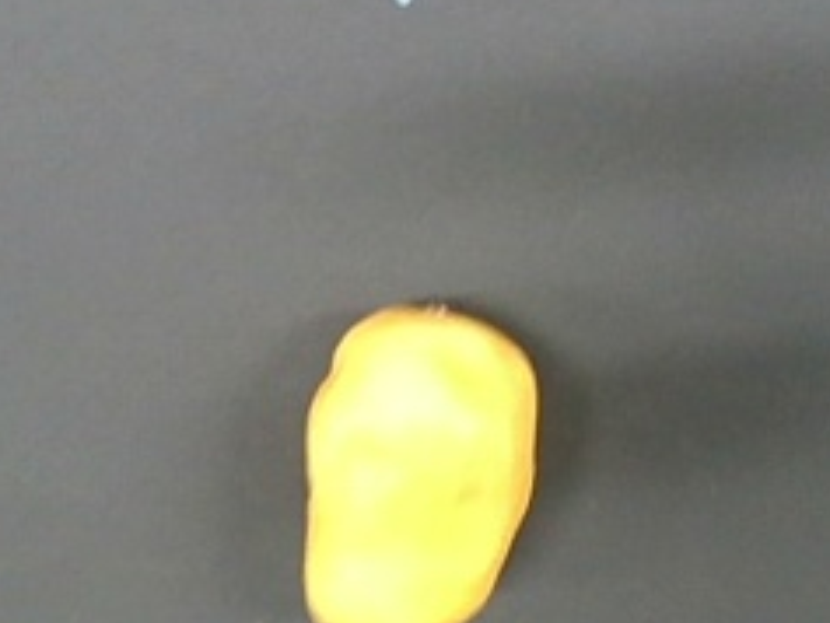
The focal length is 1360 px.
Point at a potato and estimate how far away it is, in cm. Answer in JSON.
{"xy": [422, 477], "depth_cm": 33.7}
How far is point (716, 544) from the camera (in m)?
0.399
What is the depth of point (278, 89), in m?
0.355
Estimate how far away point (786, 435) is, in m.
0.388
